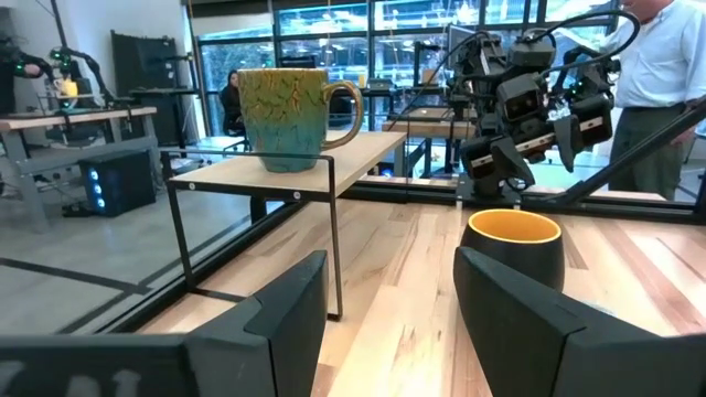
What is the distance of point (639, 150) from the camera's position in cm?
60.4

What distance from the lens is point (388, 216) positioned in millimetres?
680

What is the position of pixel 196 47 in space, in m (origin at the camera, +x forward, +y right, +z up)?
(4.159, -1.871, 1.807)

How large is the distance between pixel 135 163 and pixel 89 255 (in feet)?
3.107

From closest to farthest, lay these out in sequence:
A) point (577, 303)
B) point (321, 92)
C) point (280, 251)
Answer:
point (577, 303) < point (321, 92) < point (280, 251)

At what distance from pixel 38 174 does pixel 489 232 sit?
11.225 feet

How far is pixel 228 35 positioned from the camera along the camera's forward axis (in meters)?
4.125

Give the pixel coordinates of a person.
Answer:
[662, 66]

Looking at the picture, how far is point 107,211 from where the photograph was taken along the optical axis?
2.782 meters

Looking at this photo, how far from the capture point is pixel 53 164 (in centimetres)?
259.9

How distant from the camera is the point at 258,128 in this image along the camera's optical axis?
38.1 centimetres

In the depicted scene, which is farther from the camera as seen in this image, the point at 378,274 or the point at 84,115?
the point at 84,115

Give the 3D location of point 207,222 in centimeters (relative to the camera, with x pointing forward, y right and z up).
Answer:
(272.1, -113.4, -15.3)

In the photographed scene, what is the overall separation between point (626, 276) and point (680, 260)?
11.1 cm

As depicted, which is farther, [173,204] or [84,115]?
[84,115]

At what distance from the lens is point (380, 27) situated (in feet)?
12.584

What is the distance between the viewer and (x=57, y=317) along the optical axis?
165.0 cm

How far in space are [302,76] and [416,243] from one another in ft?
1.055
